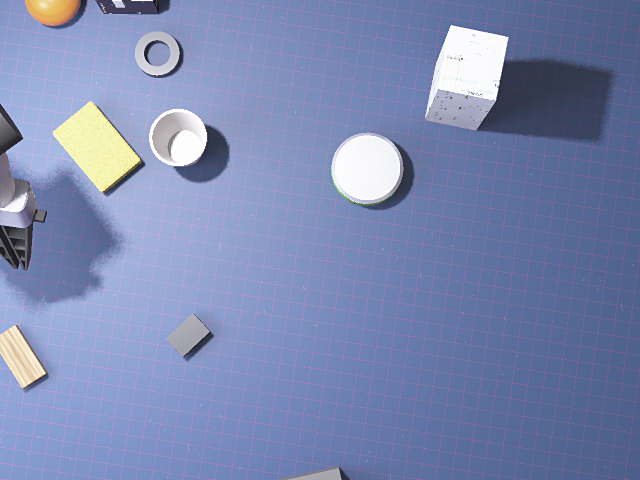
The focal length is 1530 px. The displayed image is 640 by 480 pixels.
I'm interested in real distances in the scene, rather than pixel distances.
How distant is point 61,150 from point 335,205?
13.27 inches

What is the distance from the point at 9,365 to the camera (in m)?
1.806

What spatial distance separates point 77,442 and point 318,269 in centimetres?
35.3

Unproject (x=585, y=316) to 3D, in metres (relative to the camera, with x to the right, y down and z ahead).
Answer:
(0.317, 0.091, 1.826)

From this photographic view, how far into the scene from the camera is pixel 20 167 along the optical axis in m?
1.841

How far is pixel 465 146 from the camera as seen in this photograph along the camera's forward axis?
184.2 centimetres

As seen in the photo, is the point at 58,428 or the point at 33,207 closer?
the point at 33,207

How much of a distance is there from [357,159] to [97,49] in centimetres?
34.5

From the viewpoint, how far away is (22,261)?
168.9cm

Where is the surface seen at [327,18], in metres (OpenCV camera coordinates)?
(0.009, -0.269, 1.854)

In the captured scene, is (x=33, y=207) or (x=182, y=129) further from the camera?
(x=182, y=129)

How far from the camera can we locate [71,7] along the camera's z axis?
1.809 meters

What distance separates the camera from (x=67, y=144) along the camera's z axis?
1.815m

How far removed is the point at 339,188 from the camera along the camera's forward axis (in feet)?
5.925

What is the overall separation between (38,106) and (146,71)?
0.139 meters

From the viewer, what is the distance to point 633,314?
1826mm
